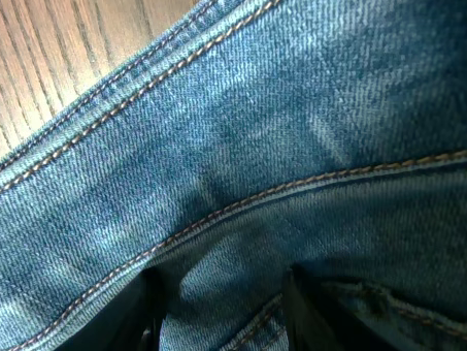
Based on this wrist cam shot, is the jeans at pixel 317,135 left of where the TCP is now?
no
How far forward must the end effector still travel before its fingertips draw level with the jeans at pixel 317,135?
The jeans at pixel 317,135 are 0.7 centimeters ahead.
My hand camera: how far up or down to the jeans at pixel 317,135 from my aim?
Should be 4.3 centimeters up.
